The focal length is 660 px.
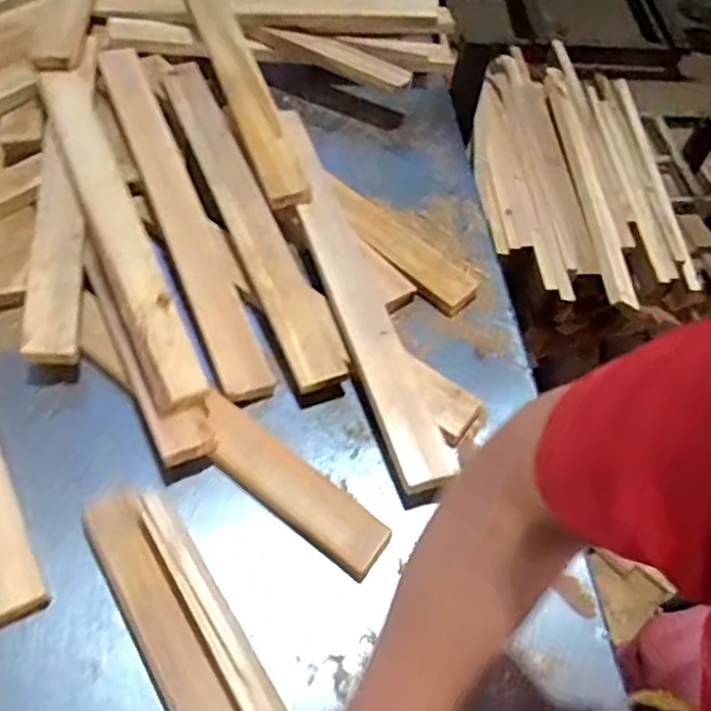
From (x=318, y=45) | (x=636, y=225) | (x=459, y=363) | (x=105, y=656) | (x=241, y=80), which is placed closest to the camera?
(x=105, y=656)

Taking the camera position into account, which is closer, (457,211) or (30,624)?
(30,624)

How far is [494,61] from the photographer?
1355mm

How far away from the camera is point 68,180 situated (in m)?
0.764

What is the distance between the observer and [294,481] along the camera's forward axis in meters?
0.605

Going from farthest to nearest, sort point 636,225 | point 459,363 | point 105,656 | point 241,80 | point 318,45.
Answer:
1. point 636,225
2. point 318,45
3. point 241,80
4. point 459,363
5. point 105,656

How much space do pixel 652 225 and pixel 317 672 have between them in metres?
1.015

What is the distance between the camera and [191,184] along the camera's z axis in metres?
0.819

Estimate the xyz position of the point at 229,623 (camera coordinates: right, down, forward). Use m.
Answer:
(-0.099, 0.210, 0.514)

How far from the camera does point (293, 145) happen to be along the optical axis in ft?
2.744

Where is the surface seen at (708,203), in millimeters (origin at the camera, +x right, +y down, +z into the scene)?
(706, -304, 1336)

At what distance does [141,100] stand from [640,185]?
887mm

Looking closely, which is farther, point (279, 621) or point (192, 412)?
point (192, 412)

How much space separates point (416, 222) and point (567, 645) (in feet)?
1.740

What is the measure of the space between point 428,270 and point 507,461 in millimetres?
455

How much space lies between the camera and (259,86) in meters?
0.863

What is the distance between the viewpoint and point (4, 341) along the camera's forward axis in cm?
71.1

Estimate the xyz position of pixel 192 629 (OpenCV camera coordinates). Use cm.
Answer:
(-12.6, 21.2, 50.6)

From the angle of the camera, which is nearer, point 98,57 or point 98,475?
point 98,475

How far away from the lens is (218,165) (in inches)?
32.55

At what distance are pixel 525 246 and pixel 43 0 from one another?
0.783m

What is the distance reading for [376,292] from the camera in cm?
75.5

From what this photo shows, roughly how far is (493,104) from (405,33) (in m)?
0.266
